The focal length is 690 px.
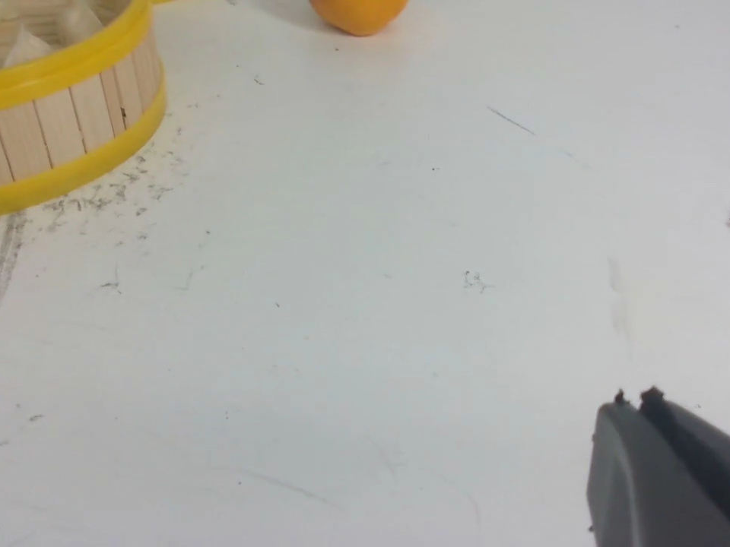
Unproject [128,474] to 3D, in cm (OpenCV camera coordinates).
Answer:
(-8.2, 6.9, 23.8)

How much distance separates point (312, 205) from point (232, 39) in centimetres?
20.1

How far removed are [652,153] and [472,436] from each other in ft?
0.773

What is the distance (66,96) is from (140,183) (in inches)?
2.14

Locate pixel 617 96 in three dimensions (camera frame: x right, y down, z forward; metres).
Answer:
(0.165, -0.116, 0.454)

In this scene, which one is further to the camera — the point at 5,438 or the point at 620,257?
the point at 620,257

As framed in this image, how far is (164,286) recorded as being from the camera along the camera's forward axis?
30.7 cm

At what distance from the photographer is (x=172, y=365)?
274mm

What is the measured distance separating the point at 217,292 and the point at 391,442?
0.107 m

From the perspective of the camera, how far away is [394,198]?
0.362 m

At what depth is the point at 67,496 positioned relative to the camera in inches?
9.07

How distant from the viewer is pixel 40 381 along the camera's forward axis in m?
0.266

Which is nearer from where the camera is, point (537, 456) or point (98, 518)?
point (98, 518)

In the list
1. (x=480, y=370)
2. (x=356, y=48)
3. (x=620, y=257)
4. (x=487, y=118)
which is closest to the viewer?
(x=480, y=370)

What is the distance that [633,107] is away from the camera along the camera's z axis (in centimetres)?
44.2

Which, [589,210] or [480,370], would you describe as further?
[589,210]

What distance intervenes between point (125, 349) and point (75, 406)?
3.1 centimetres

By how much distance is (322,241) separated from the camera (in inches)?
13.16

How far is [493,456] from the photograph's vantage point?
0.814ft

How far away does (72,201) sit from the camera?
34.9 cm

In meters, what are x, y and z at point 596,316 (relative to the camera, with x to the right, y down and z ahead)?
(0.102, 0.019, 0.303)

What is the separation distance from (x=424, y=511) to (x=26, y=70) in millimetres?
256

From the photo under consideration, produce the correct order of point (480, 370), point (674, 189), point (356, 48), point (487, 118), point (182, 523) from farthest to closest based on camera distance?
point (356, 48)
point (487, 118)
point (674, 189)
point (480, 370)
point (182, 523)
